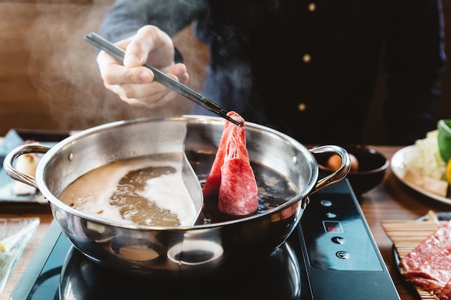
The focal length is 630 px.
The stainless steel hot pot @ (173, 239) is less than 290 mm from camera, true? (yes/no) no
How far do you reckon the slice of wagyu beef @ (233, 173) is from point (223, 91)? ~544 mm
What's the length of the vector from the black bowl @ (364, 169) to the stainless steel hot pot @ (173, 239)? ~427 mm
How far is the white plate @ (412, 184) from where the picture was taken? ~915 mm
Please compare the black chopsticks @ (161, 77) and the black bowl @ (364, 169) and say which is nearer to the camera. the black chopsticks
